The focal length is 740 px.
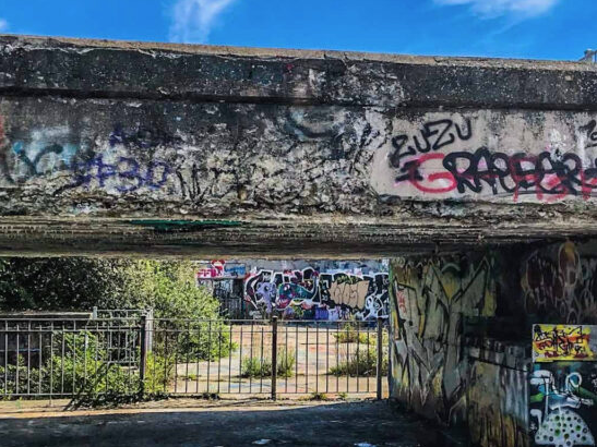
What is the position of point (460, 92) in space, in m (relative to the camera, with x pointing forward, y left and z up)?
(5.21, -1.13, 0.92)

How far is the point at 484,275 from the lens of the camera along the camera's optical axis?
30.9 feet

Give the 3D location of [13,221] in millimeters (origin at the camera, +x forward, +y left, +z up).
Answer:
(5599, 2151, 11)

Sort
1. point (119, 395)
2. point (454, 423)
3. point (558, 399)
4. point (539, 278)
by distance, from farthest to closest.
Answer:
point (119, 395)
point (454, 423)
point (539, 278)
point (558, 399)

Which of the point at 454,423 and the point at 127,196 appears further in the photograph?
the point at 454,423

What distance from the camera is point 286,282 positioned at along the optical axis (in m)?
31.3

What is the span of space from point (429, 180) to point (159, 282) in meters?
14.0

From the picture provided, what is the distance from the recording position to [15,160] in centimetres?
476

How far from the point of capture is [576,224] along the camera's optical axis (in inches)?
215

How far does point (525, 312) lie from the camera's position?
8.35m

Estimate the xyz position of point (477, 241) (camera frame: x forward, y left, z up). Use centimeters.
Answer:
(822, -199, -20)

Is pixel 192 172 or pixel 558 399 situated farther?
pixel 558 399

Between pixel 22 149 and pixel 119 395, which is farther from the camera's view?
pixel 119 395

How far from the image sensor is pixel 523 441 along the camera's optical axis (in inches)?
262

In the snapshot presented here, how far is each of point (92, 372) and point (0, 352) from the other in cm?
240

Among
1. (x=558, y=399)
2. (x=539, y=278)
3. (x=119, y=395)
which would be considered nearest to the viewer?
(x=558, y=399)

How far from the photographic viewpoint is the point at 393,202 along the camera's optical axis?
5.15m

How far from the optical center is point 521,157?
5262 mm

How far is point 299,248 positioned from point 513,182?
179 inches

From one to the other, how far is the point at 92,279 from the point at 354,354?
733 cm

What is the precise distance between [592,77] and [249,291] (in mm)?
26682

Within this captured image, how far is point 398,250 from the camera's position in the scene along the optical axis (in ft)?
32.7

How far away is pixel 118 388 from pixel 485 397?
23.2ft
